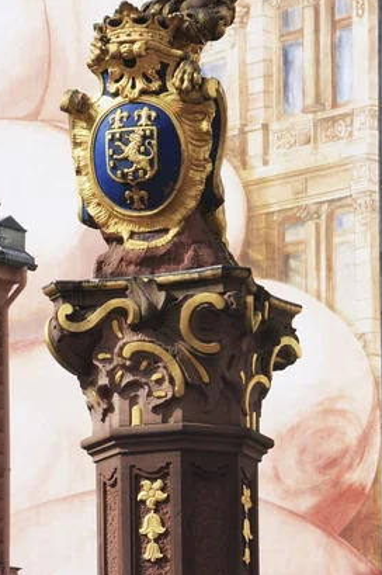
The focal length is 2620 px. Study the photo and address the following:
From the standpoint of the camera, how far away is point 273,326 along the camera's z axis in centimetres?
1391

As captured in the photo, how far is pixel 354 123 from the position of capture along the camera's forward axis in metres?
46.3

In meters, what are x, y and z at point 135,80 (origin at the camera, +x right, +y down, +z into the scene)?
(-0.30, -1.10, 13.92)

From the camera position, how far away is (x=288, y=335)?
14.1 m

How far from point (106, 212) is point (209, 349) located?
98cm

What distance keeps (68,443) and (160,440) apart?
33003 millimetres

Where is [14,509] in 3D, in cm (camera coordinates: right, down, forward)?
(-308, 388, 4576)

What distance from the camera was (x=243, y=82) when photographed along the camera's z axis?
157 ft

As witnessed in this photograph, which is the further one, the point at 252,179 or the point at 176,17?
the point at 252,179

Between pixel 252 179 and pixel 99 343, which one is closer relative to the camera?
pixel 99 343

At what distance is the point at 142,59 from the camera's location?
13842 millimetres

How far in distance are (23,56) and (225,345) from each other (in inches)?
1365

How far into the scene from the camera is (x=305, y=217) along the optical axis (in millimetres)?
46744

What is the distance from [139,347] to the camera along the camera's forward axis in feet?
44.4

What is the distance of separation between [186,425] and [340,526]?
31.9 metres

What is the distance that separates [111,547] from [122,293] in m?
1.32

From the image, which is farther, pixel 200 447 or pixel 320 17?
pixel 320 17

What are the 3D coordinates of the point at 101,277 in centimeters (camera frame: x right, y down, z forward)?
(-47, -5, 1390)

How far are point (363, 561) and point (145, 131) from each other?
31647 millimetres

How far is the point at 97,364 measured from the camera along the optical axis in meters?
13.7

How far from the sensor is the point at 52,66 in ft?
157
